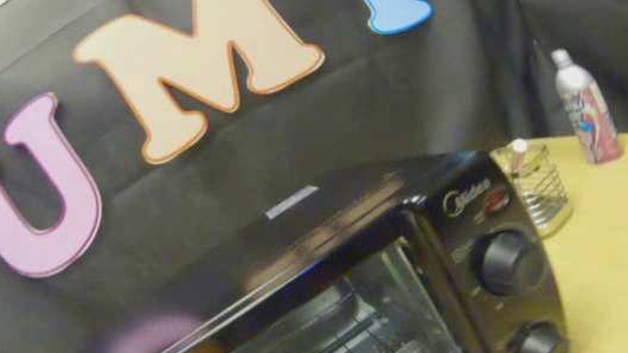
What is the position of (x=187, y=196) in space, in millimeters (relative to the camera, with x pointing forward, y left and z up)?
(644, 216, -32)

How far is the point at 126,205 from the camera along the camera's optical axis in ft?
2.01

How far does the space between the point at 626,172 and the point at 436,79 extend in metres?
0.45

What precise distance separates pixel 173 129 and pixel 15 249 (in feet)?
1.28

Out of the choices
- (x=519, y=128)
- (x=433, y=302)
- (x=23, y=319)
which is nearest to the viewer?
(x=433, y=302)

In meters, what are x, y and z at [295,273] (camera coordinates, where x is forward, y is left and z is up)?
(0.155, 0.008, -0.045)

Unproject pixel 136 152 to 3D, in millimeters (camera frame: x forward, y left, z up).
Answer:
(622, 302, 60)

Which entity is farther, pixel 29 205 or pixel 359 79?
pixel 359 79

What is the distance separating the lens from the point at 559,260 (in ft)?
1.12

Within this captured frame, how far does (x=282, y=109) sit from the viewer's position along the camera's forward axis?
0.69 m

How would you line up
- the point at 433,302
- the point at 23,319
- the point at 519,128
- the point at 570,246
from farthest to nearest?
the point at 519,128, the point at 23,319, the point at 570,246, the point at 433,302

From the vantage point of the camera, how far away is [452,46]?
2.584 feet

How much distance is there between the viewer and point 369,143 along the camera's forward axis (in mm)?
735

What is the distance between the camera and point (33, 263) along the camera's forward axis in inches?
21.95

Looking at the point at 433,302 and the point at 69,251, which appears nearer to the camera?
the point at 433,302

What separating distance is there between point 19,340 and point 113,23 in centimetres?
71.1

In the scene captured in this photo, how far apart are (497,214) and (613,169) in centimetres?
43.5

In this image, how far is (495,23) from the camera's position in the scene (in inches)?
32.78

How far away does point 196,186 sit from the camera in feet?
2.13

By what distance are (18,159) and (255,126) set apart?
451 mm

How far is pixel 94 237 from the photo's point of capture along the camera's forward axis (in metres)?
0.59

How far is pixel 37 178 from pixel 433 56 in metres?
0.82

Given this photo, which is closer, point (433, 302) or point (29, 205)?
point (433, 302)
